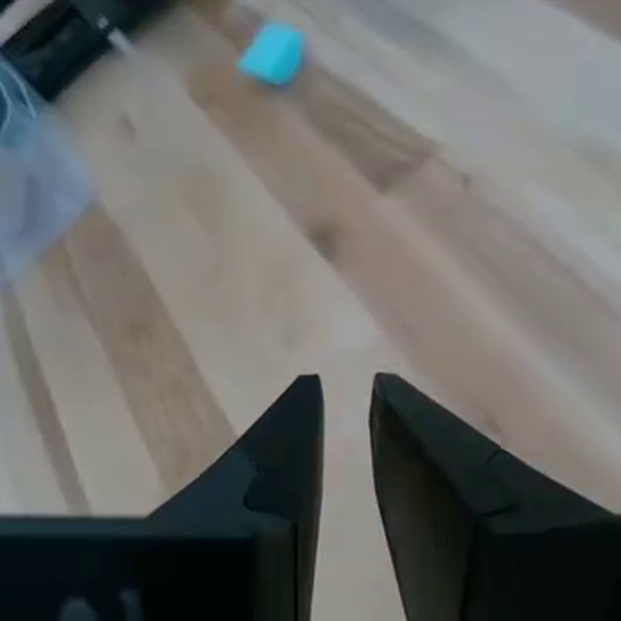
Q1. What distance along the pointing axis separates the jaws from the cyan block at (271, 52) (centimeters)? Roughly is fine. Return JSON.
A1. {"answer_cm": 29}

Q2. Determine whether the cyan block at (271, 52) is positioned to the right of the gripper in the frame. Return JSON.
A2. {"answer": false}

